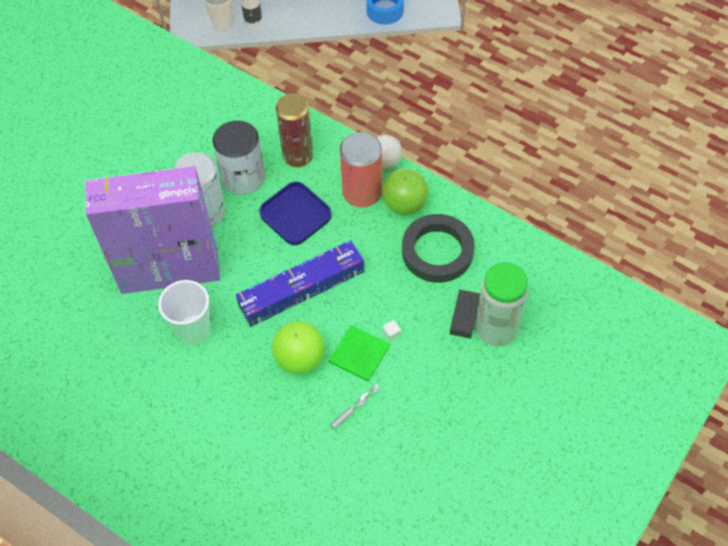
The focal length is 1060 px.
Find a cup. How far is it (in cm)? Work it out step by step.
Pixel: (186, 308)
Endpoints: (182, 280), (185, 343)
Span in the image = sqrt((185 - 182)^2 + (343 - 280)^2) = 63 px
True span ≈ 9.5 cm
Depth = focal length * true span / span in the image = 1060 * 9.5 / 63 = 159.8 cm
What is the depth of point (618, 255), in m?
2.527
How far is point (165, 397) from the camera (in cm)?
156.0
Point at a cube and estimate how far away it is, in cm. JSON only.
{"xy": [391, 330], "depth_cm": 158.7}
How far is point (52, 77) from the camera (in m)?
1.877
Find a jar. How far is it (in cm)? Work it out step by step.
Pixel: (501, 304)
Endpoints: (479, 299), (523, 308)
Span in the image = sqrt((523 - 479)^2 + (308 - 299)^2) = 45 px
True span ≈ 6.3 cm
Depth = focal length * true span / span in the image = 1060 * 6.3 / 45 = 148.4 cm
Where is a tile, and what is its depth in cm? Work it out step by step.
Pixel: (359, 353)
Endpoints: (339, 343), (379, 362)
Span in the image = sqrt((379 - 339)^2 + (362 - 343)^2) = 44 px
True span ≈ 6.8 cm
Depth = focal length * true span / span in the image = 1060 * 6.8 / 44 = 163.8 cm
